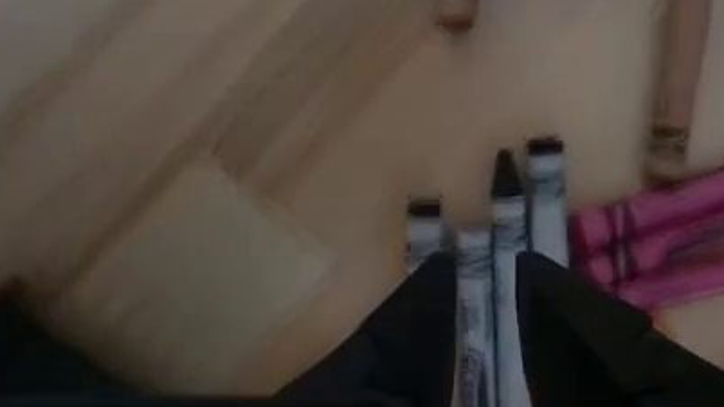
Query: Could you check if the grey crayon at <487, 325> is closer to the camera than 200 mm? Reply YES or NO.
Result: YES
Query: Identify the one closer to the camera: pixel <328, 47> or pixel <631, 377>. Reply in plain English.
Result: Pixel <631, 377> is closer to the camera.
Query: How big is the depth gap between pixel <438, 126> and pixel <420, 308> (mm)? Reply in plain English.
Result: That's about 56 mm.
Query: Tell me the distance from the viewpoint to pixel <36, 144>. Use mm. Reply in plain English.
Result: Maybe 140 mm.
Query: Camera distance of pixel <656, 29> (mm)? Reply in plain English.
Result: Close to 128 mm.
